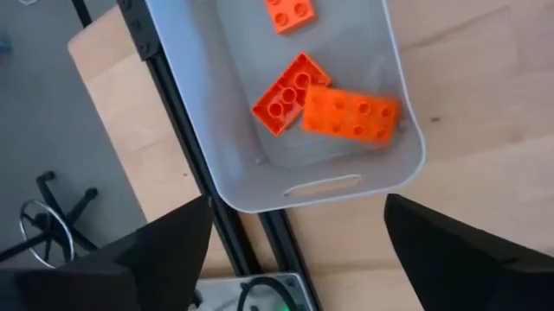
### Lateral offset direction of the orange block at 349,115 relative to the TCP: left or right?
right

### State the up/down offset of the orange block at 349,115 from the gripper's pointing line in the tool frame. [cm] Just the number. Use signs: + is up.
+1.6

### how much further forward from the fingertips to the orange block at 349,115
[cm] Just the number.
10.4

